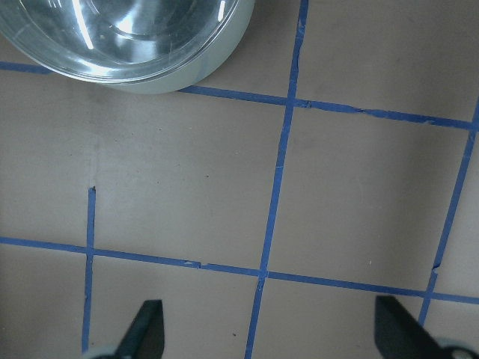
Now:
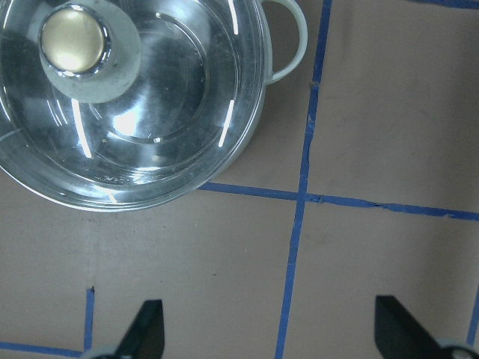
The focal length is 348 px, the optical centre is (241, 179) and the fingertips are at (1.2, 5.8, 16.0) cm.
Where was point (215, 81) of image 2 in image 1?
out of view
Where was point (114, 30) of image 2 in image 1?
out of view
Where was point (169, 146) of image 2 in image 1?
[163, 43]
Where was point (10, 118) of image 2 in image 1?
out of view
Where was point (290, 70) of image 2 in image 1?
out of view
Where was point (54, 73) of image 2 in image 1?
out of view
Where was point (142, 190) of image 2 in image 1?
[138, 68]
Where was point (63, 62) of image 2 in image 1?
out of view
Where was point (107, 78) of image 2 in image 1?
out of view
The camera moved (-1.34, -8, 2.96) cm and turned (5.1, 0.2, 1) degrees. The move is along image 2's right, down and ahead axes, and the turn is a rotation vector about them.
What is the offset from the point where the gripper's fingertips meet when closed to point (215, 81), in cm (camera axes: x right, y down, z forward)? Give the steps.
In image 1: out of view, so can't triangulate
Depth by eye ≈ 35.4 cm
Right of the camera = (x − centre x) × depth / focal length = (215 − 241) × 35.4 / 348 = -2.6 cm
Down from the camera = (y − centre y) × depth / focal length = (81 − 179) × 35.4 / 348 = -10.0 cm
Offset = (right, down, depth) − fingertips = (-2.6, -10.0, 35.4) − (1.2, 5.8, 16.0) = (-3.8, -15.8, 19.4) cm
Between the fingers? no
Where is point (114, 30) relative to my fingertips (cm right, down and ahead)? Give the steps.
In image 1: out of view, so can't triangulate
Depth by eye ≈ 22.9 cm
Right of the camera = (x − centre x) × depth / focal length = (114 − 241) × 22.9 / 348 = -8.4 cm
Down from the camera = (y − centre y) × depth / focal length = (30 − 179) × 22.9 / 348 = -9.8 cm
Offset = (right, down, depth) − fingertips = (-8.4, -9.8, 22.9) − (1.2, 5.8, 16.0) = (-9.6, -15.6, 6.9) cm
Between the fingers? no
